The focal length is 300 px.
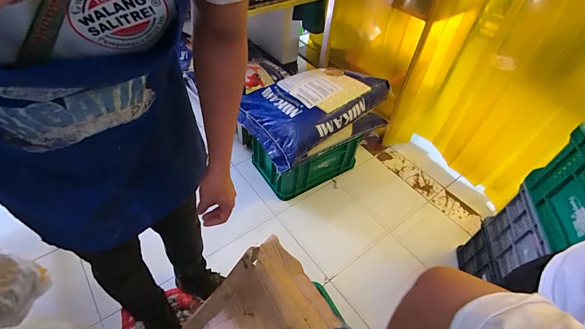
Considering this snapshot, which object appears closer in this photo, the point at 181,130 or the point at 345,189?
the point at 181,130

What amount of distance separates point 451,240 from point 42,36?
5.095ft

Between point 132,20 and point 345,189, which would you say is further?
point 345,189

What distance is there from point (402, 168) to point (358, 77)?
2.003 feet

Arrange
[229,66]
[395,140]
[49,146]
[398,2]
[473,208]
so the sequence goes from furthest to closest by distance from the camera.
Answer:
[395,140]
[473,208]
[398,2]
[229,66]
[49,146]

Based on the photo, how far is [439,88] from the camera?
5.394 feet

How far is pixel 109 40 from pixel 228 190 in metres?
0.369

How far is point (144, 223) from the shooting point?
68.8cm

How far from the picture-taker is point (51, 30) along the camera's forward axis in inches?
9.74

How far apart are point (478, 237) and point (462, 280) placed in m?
0.998

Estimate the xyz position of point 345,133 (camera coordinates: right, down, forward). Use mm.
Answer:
(240, -143, 1347)

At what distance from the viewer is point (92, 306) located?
1.071m

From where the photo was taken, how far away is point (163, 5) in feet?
0.937

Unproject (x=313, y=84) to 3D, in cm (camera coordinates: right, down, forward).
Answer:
(8.8, -34.3, 127.1)

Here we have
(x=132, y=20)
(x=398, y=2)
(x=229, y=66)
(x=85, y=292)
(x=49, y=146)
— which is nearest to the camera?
(x=132, y=20)

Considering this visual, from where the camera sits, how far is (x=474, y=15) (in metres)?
1.228

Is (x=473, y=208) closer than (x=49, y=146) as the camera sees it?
No

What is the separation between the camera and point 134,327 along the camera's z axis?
104.3cm

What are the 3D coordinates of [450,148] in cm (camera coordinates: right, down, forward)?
(85.9, -8.9, 161.5)

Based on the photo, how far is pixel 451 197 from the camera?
151.2cm

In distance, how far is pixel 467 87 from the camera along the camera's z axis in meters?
1.553

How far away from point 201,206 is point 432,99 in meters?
1.476

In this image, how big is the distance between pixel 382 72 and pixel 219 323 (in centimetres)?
138.4
